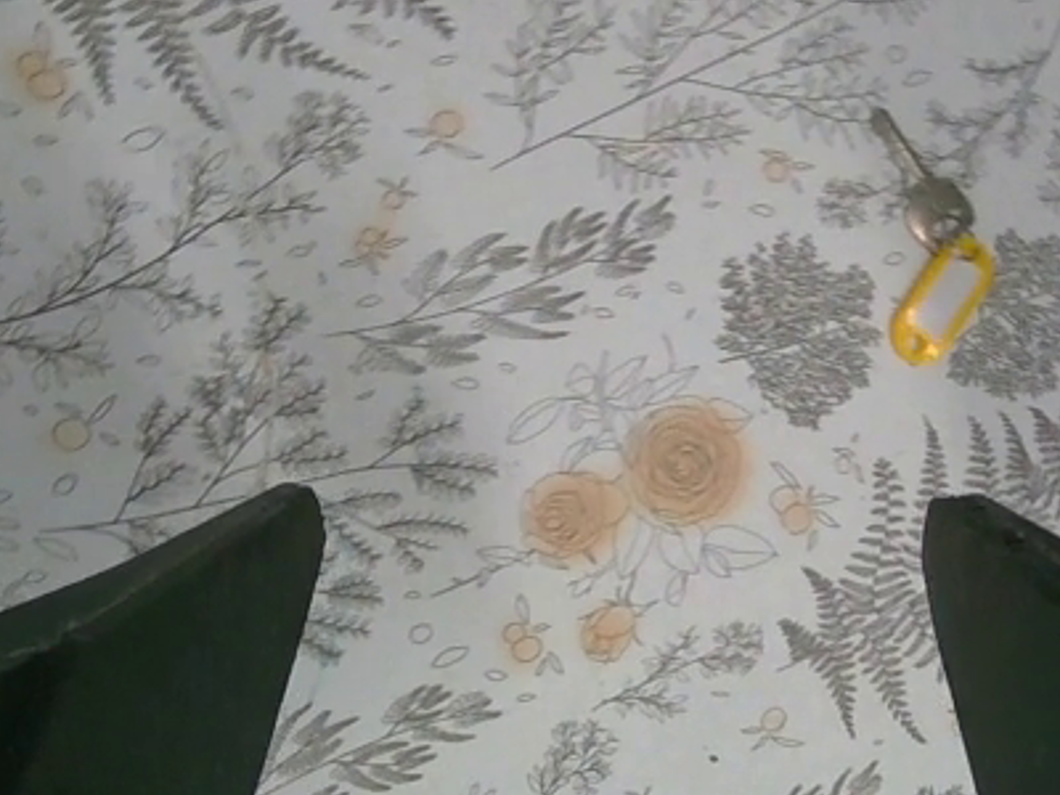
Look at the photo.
Question: If someone looks at a mirrored copy of this photo, which side, right or left, should they search for the yellow-tagged key at [950, 290]? Answer in JSON.
Answer: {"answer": "left"}

Question: Should a rope on the yellow-tagged key at [950, 290] be pulled rightwards to centre it in the frame? Answer in JSON.
Answer: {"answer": "no"}

